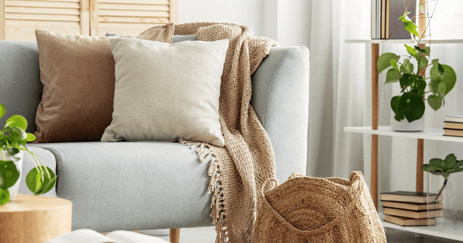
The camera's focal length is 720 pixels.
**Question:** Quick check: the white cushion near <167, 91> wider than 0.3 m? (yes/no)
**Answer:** Yes

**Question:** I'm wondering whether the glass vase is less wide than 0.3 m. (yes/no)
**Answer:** Yes

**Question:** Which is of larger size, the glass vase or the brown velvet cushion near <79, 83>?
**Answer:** The brown velvet cushion

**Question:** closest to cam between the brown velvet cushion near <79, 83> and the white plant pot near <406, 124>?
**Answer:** The brown velvet cushion

